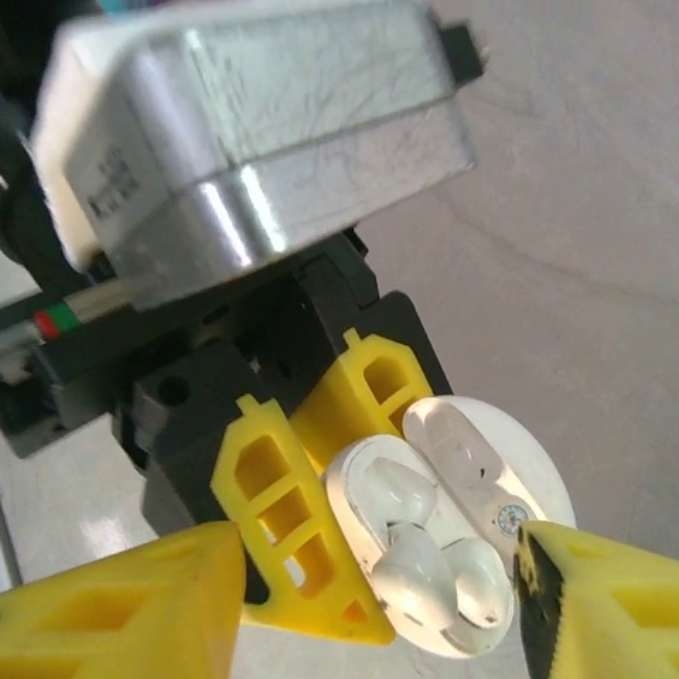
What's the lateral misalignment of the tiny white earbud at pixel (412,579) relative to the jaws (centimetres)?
right 0.6
